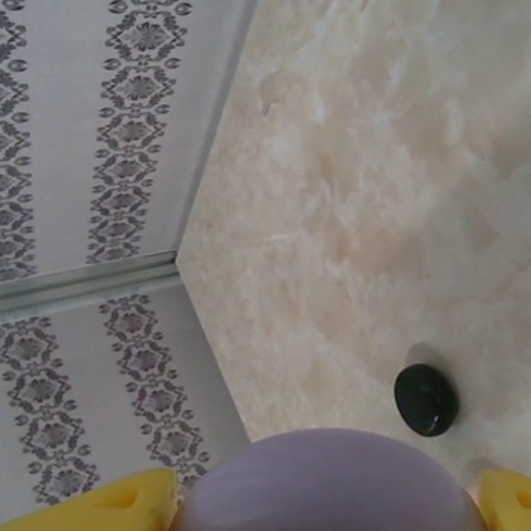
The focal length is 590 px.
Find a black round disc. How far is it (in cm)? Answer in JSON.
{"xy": [425, 397], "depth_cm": 38.0}
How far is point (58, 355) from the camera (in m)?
0.754
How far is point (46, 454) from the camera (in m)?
0.692
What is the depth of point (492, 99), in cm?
30.7
